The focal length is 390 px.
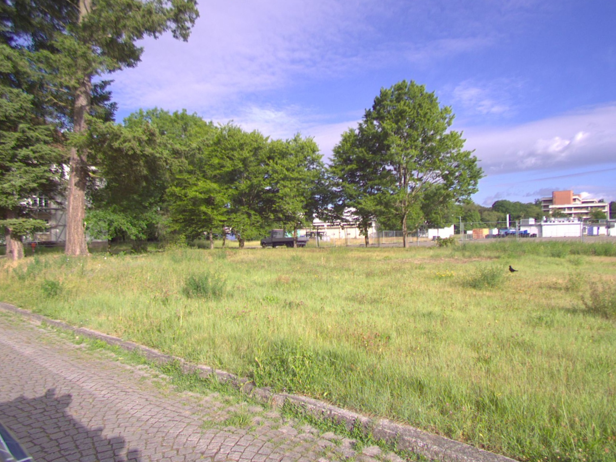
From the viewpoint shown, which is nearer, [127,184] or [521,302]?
[521,302]

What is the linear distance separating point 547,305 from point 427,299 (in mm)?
2246

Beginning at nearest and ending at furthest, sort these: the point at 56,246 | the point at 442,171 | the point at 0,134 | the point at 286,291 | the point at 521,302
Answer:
the point at 521,302 < the point at 286,291 < the point at 0,134 < the point at 442,171 < the point at 56,246

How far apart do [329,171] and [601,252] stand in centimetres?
1665

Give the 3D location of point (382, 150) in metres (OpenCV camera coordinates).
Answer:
(5.32, -5.57, 27.90)

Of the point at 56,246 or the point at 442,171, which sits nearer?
the point at 442,171

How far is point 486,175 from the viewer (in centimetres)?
2487

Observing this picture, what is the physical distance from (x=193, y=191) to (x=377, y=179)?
49.6ft

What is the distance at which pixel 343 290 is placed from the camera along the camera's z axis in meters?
9.42

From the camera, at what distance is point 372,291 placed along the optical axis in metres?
9.35

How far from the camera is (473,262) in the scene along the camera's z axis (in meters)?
17.7

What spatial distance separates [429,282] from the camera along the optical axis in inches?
435

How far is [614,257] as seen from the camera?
1703cm

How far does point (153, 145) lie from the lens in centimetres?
1824

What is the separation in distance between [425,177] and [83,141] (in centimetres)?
1994

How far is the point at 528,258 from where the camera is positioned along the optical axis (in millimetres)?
17396

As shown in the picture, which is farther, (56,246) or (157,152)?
(56,246)

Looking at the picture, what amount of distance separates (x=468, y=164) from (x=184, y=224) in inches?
1044

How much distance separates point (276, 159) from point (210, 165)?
6.25m

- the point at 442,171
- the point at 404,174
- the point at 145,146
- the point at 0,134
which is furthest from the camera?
the point at 404,174

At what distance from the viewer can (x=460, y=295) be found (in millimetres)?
8905

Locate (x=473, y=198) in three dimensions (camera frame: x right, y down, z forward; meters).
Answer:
(10.98, -2.08, 26.15)

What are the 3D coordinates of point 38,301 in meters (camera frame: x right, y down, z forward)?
(-5.91, 1.49, 8.50)
